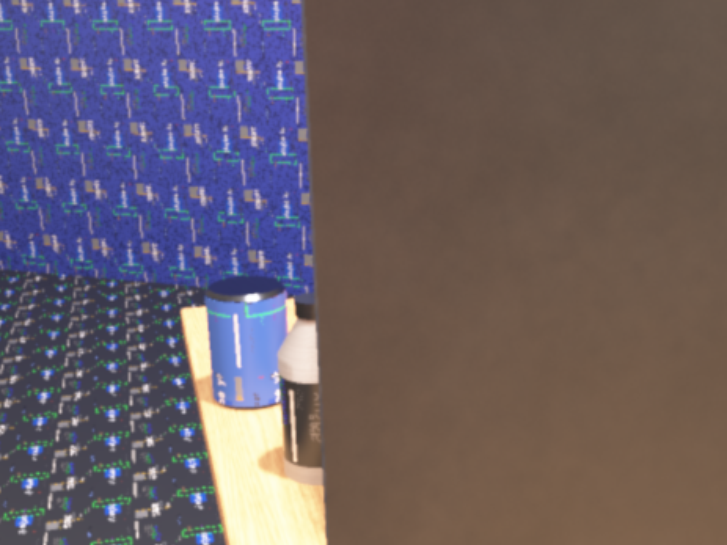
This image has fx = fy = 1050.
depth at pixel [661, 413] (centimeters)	31.2
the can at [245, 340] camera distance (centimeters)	94.2
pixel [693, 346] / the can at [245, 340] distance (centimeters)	66.7
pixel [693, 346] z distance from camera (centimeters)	30.8
